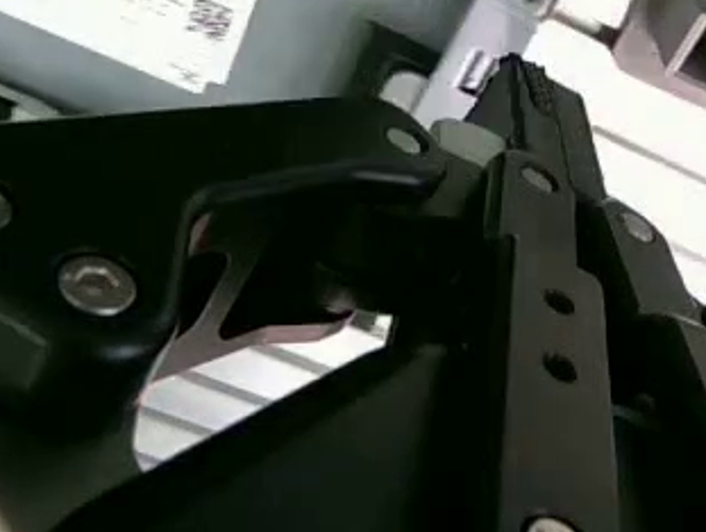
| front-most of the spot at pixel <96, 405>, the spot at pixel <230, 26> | the spot at pixel <96, 405> |
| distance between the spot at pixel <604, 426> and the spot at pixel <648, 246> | 0.048 metres |
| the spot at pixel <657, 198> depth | 0.407 metres |
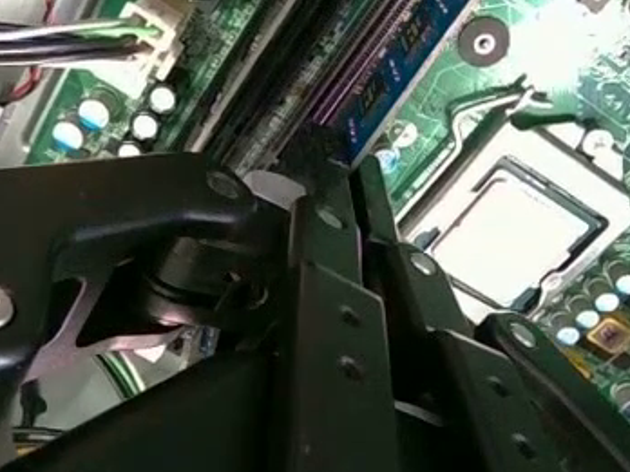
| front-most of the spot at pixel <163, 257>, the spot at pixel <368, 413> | the spot at pixel <368, 413> |
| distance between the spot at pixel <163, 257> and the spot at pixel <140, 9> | 0.062 metres |
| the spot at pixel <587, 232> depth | 0.191 metres |
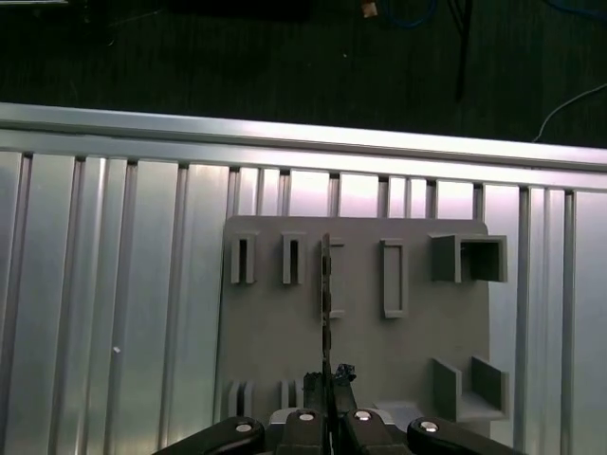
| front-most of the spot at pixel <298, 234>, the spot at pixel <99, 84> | the spot at pixel <298, 234> |
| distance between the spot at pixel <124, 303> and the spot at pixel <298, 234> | 0.142 metres |
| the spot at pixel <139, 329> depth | 0.282 metres |
